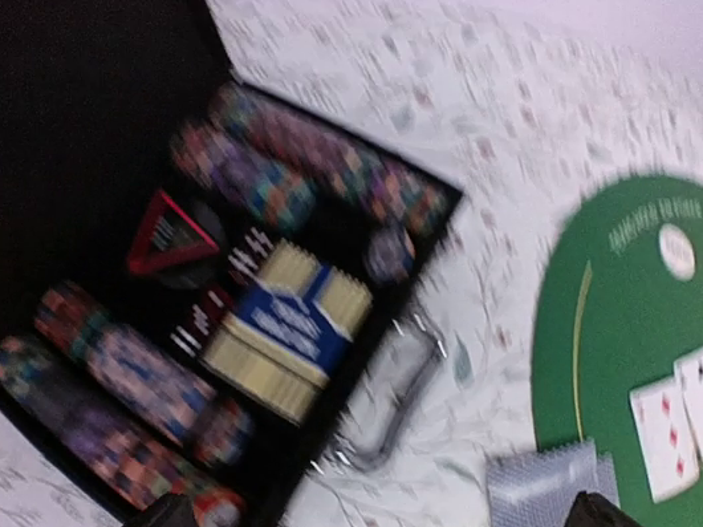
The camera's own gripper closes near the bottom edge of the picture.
find the forward offset of the black case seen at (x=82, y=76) from the fingertips along the approach axis
1) 1.513 meters 2) 0.752 meters 3) 0.186 meters 4) 0.374 meters
3
Vertically, in the tool's frame, how far is it from the tool tip's line to the black case?
1) 0.117 meters up 2) 0.117 meters down
1
What lateral correction lines the TCP up with the black case?
1) 0.183 meters left 2) 0.183 meters right
1
